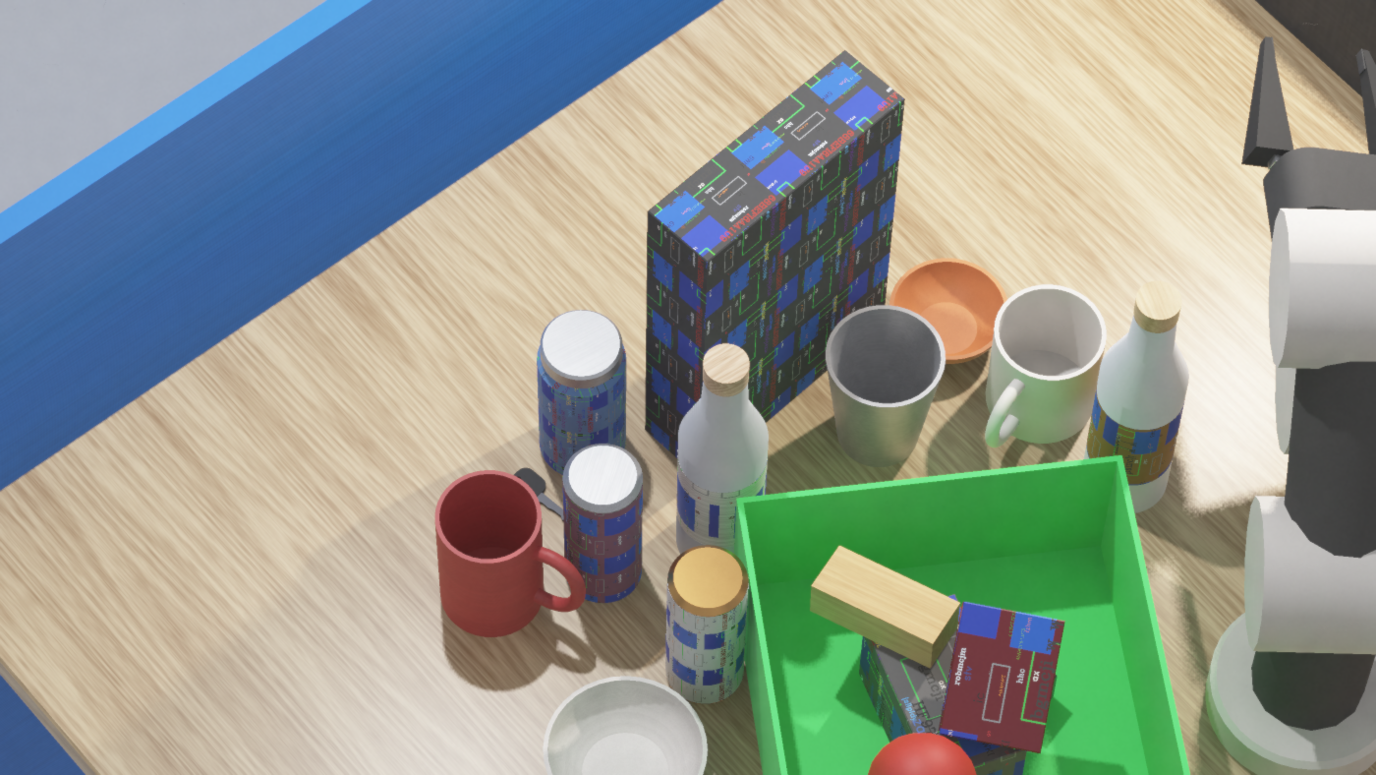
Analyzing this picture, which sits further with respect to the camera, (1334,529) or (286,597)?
(286,597)

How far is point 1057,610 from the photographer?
3.044 meters

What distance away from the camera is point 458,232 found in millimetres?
3200

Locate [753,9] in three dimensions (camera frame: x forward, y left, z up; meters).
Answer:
(3.305, -0.049, 0.281)

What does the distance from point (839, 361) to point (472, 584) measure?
30.6cm

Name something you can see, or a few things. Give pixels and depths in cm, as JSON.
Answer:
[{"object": "bottle", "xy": [718, 452], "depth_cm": 292.8}, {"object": "box", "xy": [1001, 677], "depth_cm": 288.2}]

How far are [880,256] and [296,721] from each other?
51.3 centimetres

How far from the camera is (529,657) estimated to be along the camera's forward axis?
302.4 cm

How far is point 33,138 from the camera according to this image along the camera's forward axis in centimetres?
429.1

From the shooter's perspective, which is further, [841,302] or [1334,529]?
[841,302]

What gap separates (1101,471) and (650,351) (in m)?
0.316

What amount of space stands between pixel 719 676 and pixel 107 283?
0.524 m

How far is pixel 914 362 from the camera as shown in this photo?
308.2 cm

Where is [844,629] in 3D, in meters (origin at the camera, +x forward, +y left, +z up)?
(3.034, -0.107, -0.165)

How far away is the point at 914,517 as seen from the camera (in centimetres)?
300.0

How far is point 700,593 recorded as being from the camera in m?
2.899

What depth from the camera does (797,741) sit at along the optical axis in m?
2.990
